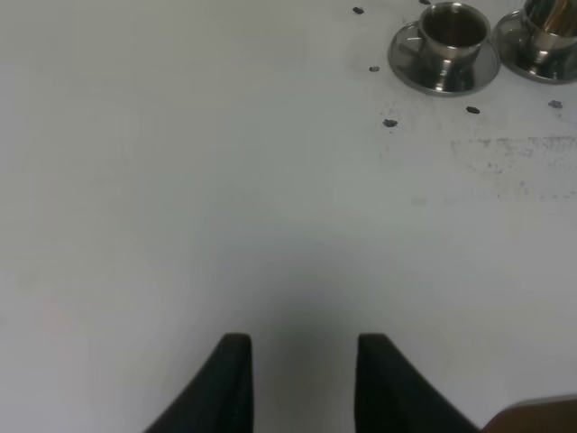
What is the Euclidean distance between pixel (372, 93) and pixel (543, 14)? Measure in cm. ~16.5 cm
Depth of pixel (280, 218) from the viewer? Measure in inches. It's 15.5 in away.
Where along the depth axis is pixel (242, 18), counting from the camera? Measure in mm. About 520 mm from the camera.
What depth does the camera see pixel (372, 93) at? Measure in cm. About 47.0 cm.
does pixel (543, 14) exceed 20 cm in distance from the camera yes
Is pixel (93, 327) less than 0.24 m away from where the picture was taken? no
